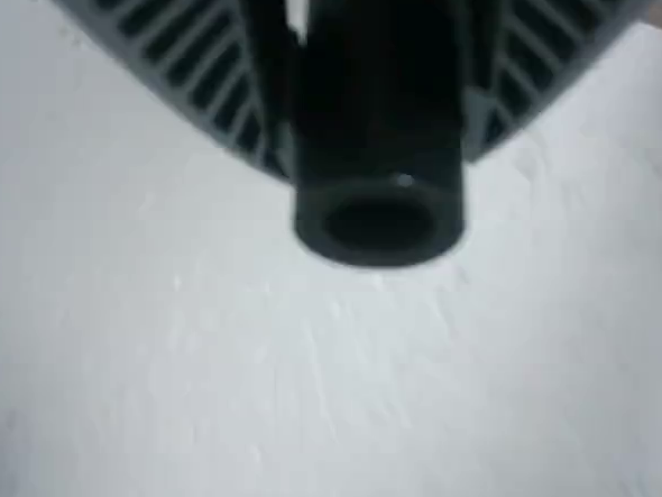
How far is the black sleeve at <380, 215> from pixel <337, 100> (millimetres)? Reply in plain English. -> The distance separating the black sleeve at <380, 215> and pixel <337, 100> is roughly 21 mm.
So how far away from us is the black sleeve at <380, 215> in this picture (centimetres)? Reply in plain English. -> The z-distance from the camera to the black sleeve at <380, 215> is 8.9 cm.
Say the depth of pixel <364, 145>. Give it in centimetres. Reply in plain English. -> The z-distance from the camera to pixel <364, 145> is 7.7 cm.
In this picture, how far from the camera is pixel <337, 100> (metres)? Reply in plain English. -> Pixel <337, 100> has a depth from the camera of 0.081 m.
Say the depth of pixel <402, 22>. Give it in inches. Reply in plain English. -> Measured from the camera, pixel <402, 22> is 3.2 in away.
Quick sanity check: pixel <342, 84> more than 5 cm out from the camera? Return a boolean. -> True
